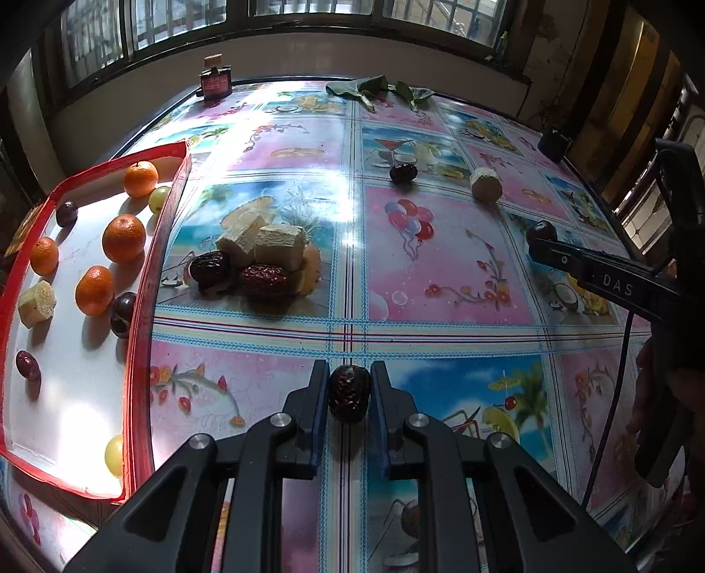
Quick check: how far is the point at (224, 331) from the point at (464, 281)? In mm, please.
Approx. 159 millimeters.

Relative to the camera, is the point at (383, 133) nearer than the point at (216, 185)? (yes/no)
No.

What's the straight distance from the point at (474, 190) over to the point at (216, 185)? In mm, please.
Approx. 242 millimeters.

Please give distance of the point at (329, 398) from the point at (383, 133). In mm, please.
Approx. 306 millimeters.

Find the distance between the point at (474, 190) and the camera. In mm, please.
Approx. 227 millimeters.

